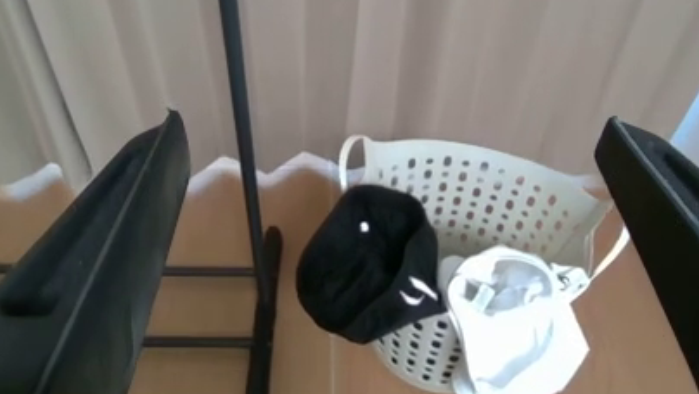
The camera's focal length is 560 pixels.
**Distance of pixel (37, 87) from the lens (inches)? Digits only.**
45.2

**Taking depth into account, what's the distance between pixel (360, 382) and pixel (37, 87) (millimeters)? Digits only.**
881

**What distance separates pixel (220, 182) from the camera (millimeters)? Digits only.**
1421

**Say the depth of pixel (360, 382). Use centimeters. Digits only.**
108.2

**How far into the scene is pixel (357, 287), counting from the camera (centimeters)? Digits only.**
83.7

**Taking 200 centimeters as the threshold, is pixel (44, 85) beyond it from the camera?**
No

